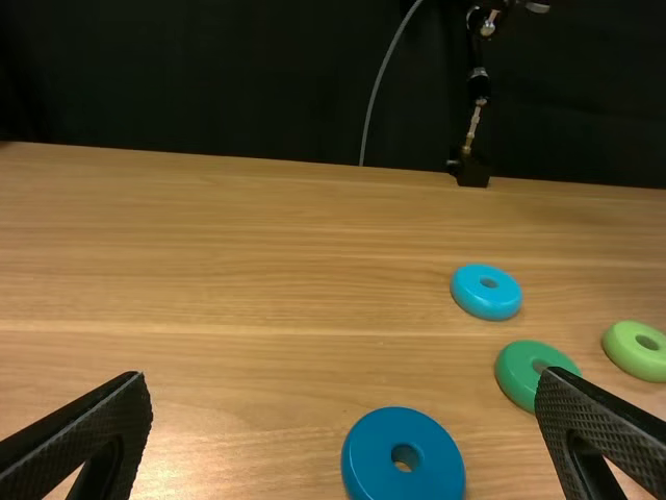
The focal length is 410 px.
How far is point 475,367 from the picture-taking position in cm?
29.9

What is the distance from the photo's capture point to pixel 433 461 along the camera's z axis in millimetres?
213

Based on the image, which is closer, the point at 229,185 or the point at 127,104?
the point at 229,185

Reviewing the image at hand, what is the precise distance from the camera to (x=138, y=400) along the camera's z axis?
0.253 feet

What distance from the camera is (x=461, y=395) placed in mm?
276

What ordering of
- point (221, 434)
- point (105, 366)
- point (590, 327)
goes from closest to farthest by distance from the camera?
point (221, 434), point (105, 366), point (590, 327)

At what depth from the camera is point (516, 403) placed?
271mm

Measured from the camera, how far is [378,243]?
43.1cm

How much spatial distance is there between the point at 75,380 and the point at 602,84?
82.6 cm

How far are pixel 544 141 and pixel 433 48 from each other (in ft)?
0.895

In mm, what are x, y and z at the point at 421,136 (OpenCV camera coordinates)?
(145, -189, 691)

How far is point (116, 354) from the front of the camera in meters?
0.272

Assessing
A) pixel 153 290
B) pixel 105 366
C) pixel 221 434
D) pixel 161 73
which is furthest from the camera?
pixel 161 73

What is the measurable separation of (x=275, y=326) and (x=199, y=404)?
0.082 metres

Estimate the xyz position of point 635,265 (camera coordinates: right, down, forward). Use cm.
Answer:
(33.7, 1.9, 45.5)

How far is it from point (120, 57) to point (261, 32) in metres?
0.210

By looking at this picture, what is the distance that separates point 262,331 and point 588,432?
262 mm

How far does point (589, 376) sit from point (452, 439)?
14.8cm

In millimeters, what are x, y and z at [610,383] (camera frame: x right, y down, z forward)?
(203, 101, 299)

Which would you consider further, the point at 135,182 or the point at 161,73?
the point at 161,73

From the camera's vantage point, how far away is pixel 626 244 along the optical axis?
0.498 meters

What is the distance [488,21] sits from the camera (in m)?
0.475
